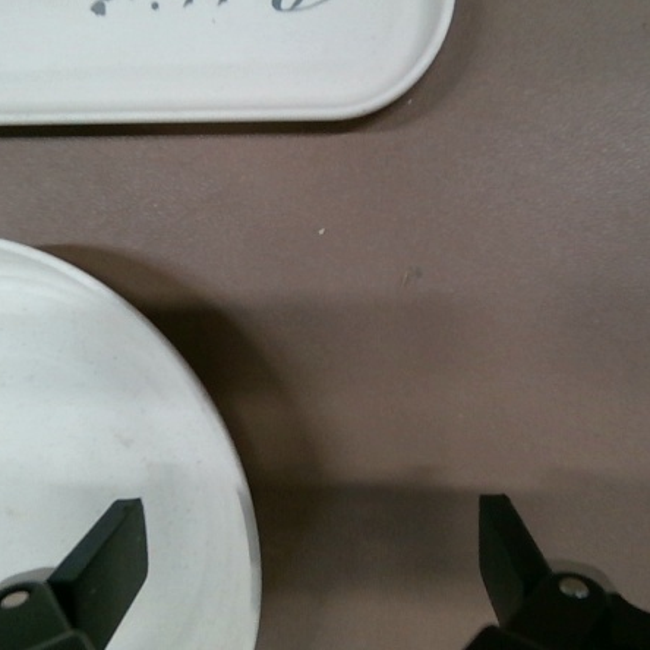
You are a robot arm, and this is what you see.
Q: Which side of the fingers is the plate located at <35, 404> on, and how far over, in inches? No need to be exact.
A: left by 4 inches
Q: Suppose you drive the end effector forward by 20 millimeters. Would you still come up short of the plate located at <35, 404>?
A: yep
